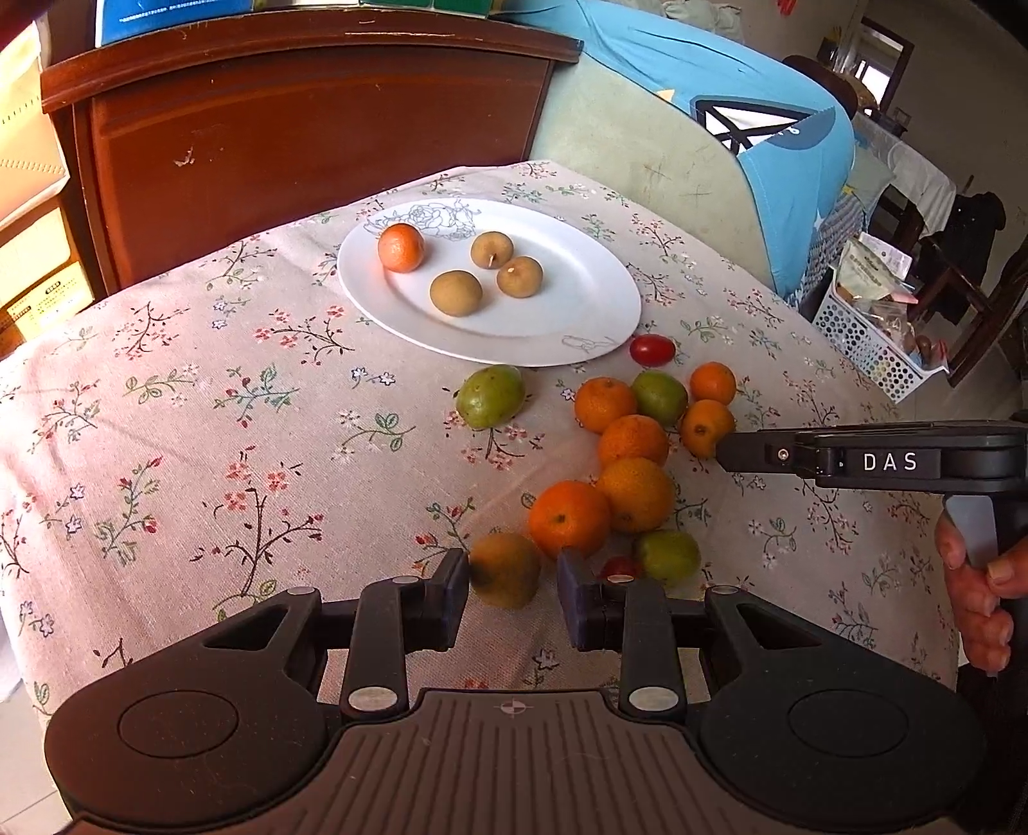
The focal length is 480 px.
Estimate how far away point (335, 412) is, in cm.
21.7
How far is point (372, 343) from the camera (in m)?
0.25
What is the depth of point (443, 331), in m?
0.26
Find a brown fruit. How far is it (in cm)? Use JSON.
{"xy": [505, 568], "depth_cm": 16.2}
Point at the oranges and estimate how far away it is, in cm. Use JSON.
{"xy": [569, 519], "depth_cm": 18.1}
